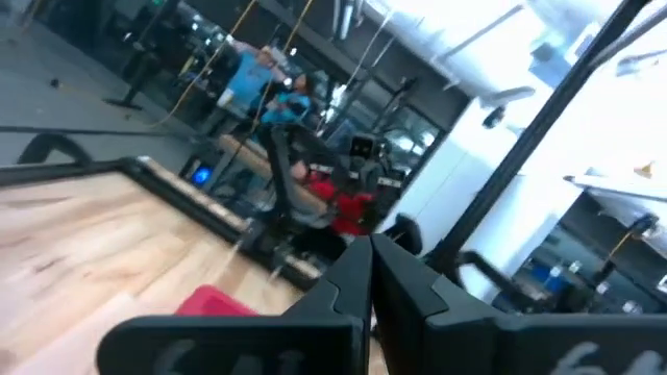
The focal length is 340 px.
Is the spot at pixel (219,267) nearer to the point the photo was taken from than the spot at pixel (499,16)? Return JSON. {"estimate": true}
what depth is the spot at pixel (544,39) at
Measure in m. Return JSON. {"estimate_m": 3.24}
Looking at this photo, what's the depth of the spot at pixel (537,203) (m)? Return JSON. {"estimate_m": 3.88}
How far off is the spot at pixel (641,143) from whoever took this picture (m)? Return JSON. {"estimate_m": 3.34}
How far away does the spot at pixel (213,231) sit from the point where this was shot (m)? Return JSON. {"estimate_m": 0.79}
